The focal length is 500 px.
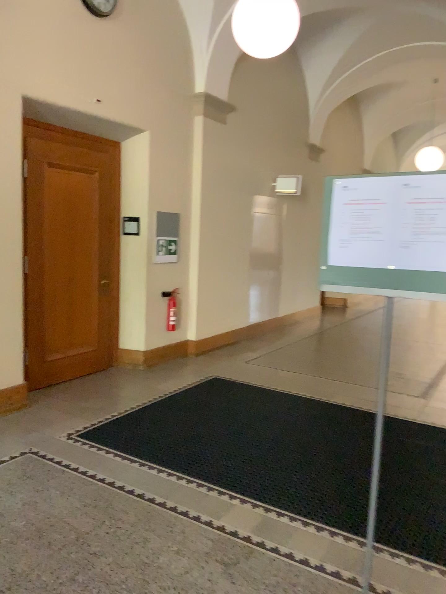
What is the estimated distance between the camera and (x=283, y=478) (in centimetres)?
330

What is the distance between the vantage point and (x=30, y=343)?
4.52 meters

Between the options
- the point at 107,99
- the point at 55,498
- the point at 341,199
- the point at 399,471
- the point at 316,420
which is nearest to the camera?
the point at 341,199

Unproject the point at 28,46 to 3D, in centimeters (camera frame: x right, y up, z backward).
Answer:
(-157, 198, -401)

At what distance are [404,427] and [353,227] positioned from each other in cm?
324

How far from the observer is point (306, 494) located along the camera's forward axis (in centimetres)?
310

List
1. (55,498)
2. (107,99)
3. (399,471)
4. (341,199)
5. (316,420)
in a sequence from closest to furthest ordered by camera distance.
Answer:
(341,199), (55,498), (399,471), (316,420), (107,99)

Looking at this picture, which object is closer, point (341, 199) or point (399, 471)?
point (341, 199)

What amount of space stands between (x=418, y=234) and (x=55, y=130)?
159 inches

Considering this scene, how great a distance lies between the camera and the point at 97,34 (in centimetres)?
462

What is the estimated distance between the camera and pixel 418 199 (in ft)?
5.07

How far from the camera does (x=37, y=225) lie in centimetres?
453

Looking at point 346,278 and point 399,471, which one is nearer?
point 346,278

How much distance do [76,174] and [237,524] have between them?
12.0 ft

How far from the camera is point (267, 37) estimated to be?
11.7 ft

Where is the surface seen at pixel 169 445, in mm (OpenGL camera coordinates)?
(-393, -1160, -3711)

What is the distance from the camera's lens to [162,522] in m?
2.74

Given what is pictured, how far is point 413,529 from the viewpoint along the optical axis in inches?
110

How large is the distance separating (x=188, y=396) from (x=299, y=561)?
8.06 feet

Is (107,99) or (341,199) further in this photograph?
(107,99)

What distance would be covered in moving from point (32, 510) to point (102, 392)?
2.09 meters

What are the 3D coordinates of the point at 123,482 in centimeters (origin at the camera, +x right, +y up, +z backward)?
(-63, -122, -315)

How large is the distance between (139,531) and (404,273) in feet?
6.55
